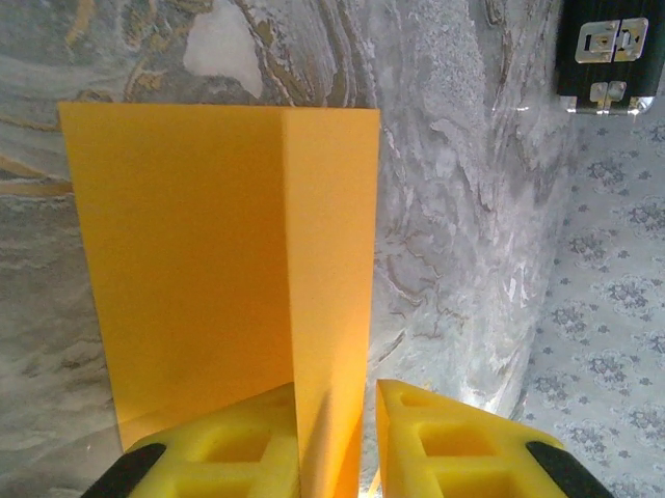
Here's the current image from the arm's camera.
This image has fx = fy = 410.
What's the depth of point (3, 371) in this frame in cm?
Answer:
6.9
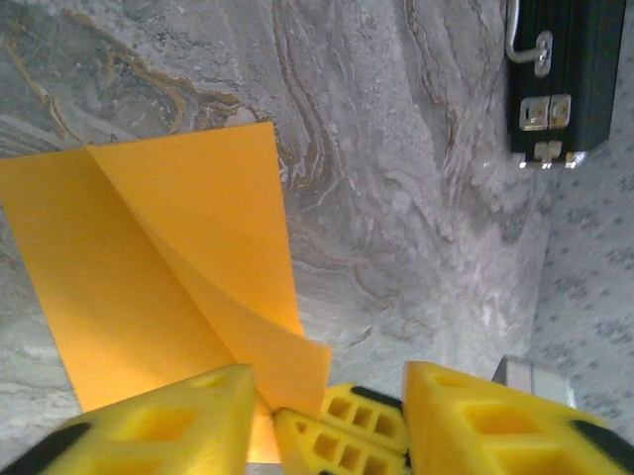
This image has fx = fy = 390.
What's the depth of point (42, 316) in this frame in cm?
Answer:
11.6
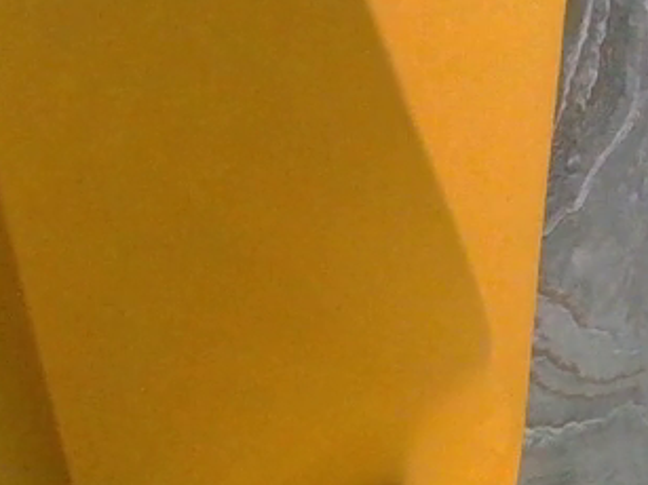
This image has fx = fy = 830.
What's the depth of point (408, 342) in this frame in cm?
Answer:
8.8
